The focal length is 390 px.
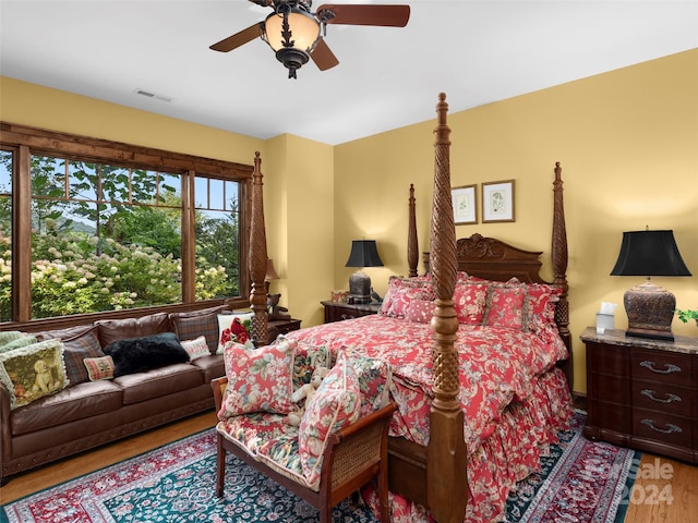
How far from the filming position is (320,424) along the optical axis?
5.86 ft

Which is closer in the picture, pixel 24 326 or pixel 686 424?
pixel 686 424

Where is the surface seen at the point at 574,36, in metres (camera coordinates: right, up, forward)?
(1.57, 1.57, 2.74)

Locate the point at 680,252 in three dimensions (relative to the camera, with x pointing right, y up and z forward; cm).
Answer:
(250, 7, 297)

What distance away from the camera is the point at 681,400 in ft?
8.39

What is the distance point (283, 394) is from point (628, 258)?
255cm

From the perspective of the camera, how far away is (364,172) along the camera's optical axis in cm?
506

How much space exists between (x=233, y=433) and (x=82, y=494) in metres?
1.10

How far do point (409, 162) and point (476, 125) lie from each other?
0.86m

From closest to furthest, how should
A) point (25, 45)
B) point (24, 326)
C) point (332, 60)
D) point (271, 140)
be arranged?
point (332, 60) < point (25, 45) < point (24, 326) < point (271, 140)

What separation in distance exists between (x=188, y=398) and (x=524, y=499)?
2643mm

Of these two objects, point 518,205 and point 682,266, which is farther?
point 518,205

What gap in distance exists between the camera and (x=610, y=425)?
2.82 metres

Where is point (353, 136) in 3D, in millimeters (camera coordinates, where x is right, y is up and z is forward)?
(63, 1612, 5070)

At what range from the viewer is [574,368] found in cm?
346

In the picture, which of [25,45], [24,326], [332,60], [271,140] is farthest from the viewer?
[271,140]

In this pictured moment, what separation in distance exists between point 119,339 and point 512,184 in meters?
3.93

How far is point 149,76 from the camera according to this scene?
3312 millimetres

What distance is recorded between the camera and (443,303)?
1.94m

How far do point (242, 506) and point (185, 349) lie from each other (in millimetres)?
1799

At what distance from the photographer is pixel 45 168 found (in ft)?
11.7

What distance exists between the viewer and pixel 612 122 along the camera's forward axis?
3266mm

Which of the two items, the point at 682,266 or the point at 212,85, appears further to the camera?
the point at 212,85
